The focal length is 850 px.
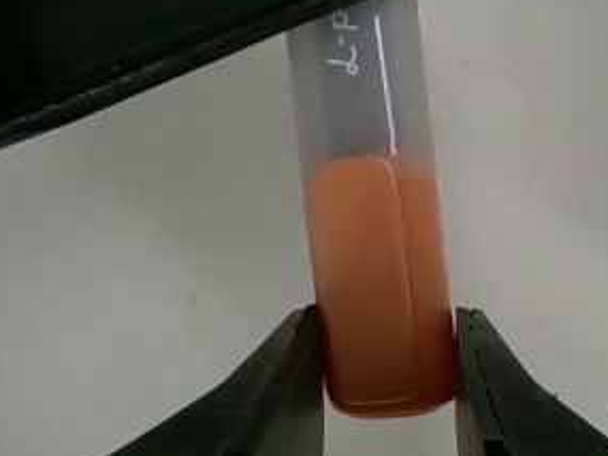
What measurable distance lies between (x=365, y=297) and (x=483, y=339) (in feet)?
0.07

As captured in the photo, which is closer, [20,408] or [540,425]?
[540,425]

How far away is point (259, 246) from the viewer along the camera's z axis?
1.026ft

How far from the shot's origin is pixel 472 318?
13.5cm

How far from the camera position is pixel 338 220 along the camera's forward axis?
5.44 inches

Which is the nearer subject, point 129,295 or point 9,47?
point 9,47

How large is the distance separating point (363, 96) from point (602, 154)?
142 mm

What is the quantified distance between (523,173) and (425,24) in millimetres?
63

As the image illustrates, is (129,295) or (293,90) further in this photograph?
(129,295)

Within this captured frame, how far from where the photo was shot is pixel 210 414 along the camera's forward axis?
9.9 centimetres

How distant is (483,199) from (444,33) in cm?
5.9

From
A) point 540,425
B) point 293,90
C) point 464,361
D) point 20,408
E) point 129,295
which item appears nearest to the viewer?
point 540,425

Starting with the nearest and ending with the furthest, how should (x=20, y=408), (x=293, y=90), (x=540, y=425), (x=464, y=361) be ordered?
(x=540, y=425)
(x=464, y=361)
(x=293, y=90)
(x=20, y=408)

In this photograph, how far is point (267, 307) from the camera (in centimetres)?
30.9

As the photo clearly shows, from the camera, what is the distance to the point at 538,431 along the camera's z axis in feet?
0.29

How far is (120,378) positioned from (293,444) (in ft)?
0.81

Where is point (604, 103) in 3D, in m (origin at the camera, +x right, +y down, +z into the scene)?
(0.094, -0.039, 0.253)

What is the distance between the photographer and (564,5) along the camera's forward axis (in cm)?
26.1

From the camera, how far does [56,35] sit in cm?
13.2

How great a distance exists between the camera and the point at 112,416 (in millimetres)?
341

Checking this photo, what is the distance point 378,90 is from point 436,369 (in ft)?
0.15

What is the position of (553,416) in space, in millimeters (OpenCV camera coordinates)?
(28, 21, 91)

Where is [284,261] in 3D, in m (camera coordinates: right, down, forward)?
(-0.006, 0.012, 0.307)
